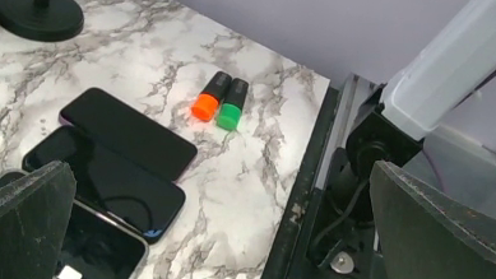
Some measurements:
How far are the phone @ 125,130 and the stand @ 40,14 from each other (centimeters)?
21.5
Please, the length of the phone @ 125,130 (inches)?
5.7
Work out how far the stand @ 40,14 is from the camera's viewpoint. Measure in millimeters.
637
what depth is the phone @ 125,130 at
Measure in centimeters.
54.8
